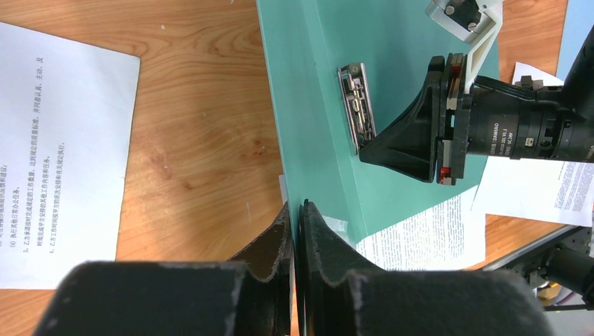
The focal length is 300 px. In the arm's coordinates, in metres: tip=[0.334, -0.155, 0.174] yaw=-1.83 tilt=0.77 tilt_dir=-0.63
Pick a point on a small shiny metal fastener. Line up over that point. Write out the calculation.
Small shiny metal fastener: pixel (351, 73)
Spot straight below the gripper: (245, 159)
Error right in the picture ≈ 0.108 m
Error up in the picture ≈ 0.087 m
Picture right, in the arm's axes = (cos(yaw), sin(yaw)) = (cos(-1.83), sin(-1.83)) = (-0.256, -0.967)
Picture up, in the arm's axes = (-sin(yaw), cos(yaw)) = (0.967, -0.256)
Move = error right × picture right + error up × picture up = 0.108 × (-0.256, -0.967) + 0.087 × (0.967, -0.256) = (0.056, -0.127) m
New position = tip + move = (0.334, -0.155) + (0.056, -0.127) = (0.390, -0.282) m
Distance to move = √(0.056² + (-0.127)²) = 0.139 m
Lined up before moving (within 0.02 m)? 0.139 ≥ 0.02, so no
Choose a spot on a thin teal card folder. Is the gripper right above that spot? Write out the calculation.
Thin teal card folder: pixel (322, 34)
Spot straight below the gripper: (245, 159)
Error right in the picture ≈ 0.076 m
Error up in the picture ≈ 0.122 m
Picture right, in the arm's axes = (cos(yaw), sin(yaw)) = (cos(-1.83), sin(-1.83)) = (-0.256, -0.967)
Picture up, in the arm's axes = (-sin(yaw), cos(yaw)) = (0.967, -0.256)
Move = error right × picture right + error up × picture up = 0.076 × (-0.256, -0.967) + 0.122 × (0.967, -0.256) = (0.099, -0.105) m
New position = tip + move = (0.334, -0.155) + (0.099, -0.105) = (0.433, -0.260) m
Distance to move = √(0.099² + (-0.105)²) = 0.144 m
Lined up (within 0.02 m)? 0.144 ≥ 0.02, so no
